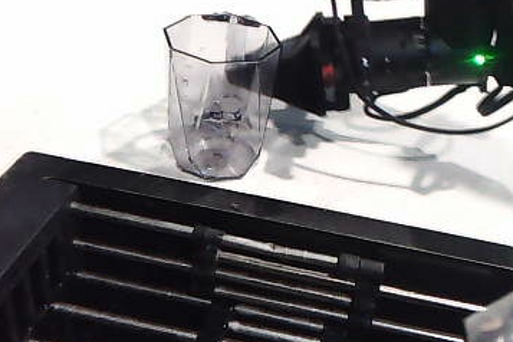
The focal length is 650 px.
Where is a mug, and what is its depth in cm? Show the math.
Location: (219, 94)
Edge pixels: (221, 15), (221, 180)
Size in the image = 180 - 15 = 165 px
True size: about 12.1 cm
Depth = focal length * true size / size in the image = 650 * 12.1 / 165 = 47.7 cm
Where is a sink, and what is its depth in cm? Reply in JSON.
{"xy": [285, 273], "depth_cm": 43.7}
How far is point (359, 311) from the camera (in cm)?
44.0
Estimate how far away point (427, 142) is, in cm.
55.7
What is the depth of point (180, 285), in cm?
45.6
